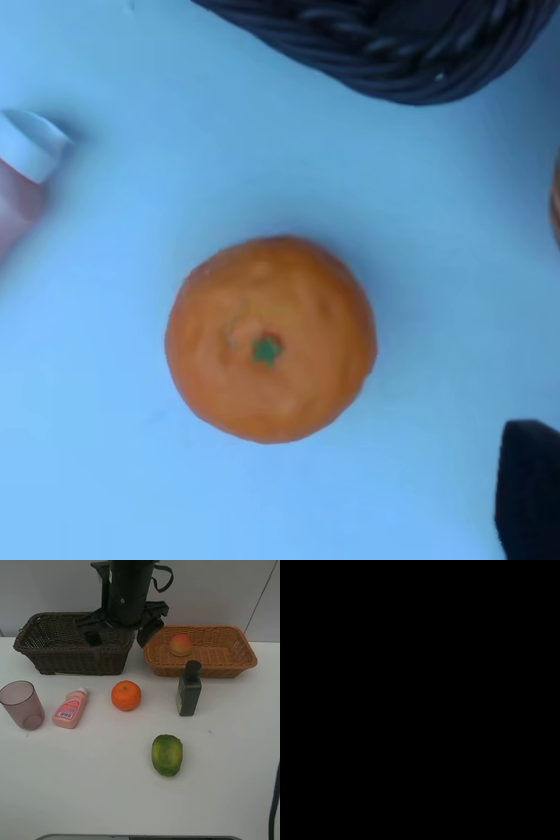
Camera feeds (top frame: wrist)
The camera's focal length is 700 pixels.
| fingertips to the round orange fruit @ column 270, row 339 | 0.101 m |
